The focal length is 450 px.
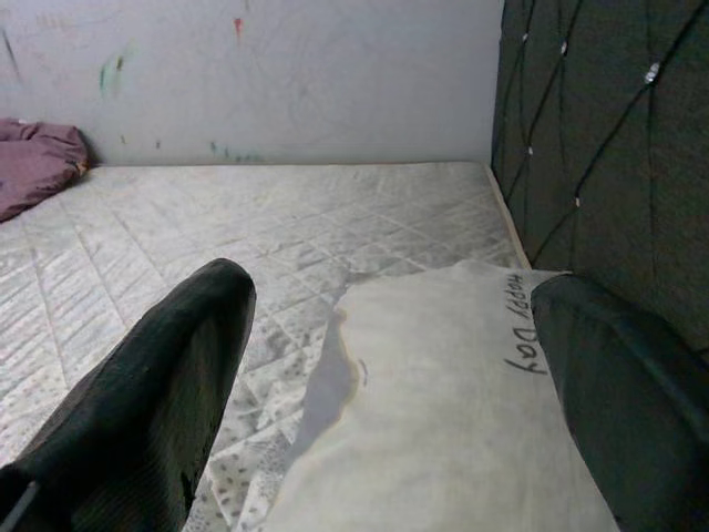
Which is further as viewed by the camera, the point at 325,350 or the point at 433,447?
the point at 325,350

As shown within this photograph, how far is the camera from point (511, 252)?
0.84 meters

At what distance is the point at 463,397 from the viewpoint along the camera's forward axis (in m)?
0.35

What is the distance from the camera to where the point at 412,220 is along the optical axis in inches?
38.48

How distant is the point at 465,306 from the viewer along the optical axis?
17.27 inches

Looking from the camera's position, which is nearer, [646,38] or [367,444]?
[367,444]

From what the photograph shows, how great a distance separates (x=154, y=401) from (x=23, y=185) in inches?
59.28

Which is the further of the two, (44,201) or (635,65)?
(44,201)

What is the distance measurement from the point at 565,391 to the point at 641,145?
0.42 meters

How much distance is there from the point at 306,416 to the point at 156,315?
1.174 ft

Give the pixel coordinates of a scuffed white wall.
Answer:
[276,79]

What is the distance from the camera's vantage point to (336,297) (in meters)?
0.75

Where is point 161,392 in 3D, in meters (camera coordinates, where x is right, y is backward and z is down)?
(-0.026, -0.060, 0.017)

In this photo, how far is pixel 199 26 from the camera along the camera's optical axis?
1223mm

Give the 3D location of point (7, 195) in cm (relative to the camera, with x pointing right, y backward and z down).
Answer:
(-93.3, -119.7, -18.1)

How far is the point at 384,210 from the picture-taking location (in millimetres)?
1032

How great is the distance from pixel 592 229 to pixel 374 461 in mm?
387

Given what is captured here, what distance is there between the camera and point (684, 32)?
0.36 meters
